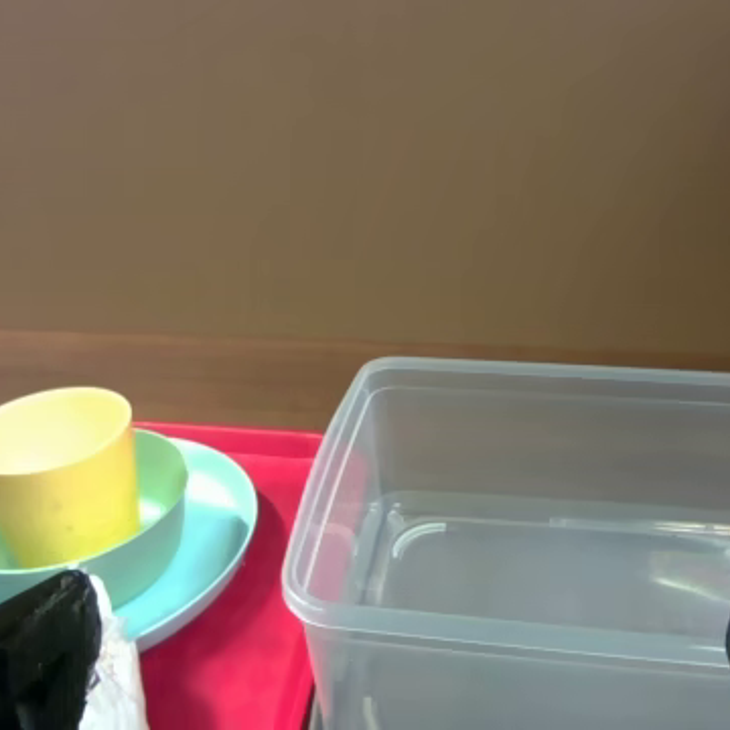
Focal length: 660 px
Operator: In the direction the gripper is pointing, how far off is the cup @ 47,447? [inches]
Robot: Roughly 7.5 in ahead of the tips.
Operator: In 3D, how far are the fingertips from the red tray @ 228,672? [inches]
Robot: Something like 9.4 in.
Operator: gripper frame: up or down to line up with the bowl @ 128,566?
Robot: It's down in the gripper's frame.
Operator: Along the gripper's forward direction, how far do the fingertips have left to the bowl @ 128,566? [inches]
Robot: About 6.6 in.
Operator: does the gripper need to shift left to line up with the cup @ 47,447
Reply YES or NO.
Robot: YES
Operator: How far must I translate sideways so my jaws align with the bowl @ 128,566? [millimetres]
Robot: Maybe 135 mm left.
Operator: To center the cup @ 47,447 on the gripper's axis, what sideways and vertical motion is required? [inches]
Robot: Shift 6.8 in left and 3.6 in down.
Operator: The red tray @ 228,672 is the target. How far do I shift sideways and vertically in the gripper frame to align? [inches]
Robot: It's 3.3 in left and 6.9 in down.
